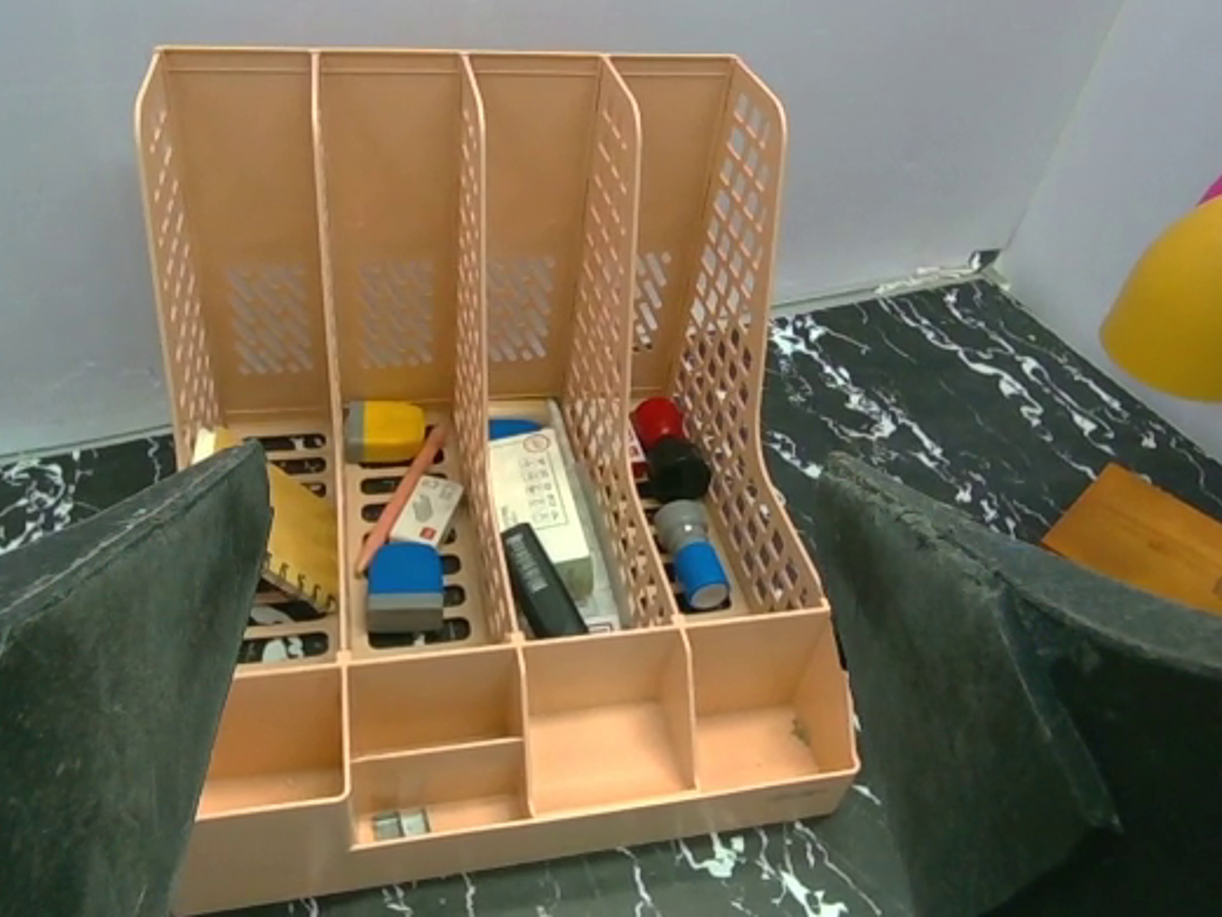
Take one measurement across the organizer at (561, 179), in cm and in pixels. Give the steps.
True size ≈ 41.2 cm
Edge pixels: (477, 53), (518, 861)
Size in the image = sqrt((518 - 477)^2 + (861 - 53)^2) = 809 px
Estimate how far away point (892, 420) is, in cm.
71.5
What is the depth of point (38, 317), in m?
0.588
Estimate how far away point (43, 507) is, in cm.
57.7
